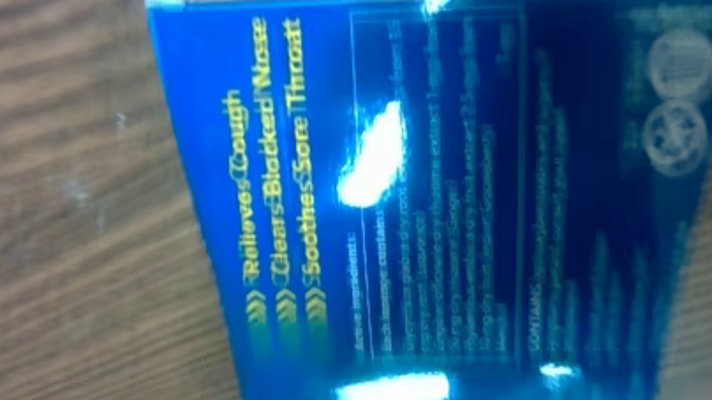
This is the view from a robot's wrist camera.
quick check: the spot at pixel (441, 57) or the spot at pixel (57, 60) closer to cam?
the spot at pixel (441, 57)
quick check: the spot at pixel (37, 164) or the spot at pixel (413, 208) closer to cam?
the spot at pixel (413, 208)
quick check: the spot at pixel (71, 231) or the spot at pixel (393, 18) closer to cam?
the spot at pixel (393, 18)
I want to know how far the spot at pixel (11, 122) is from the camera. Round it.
13 centimetres
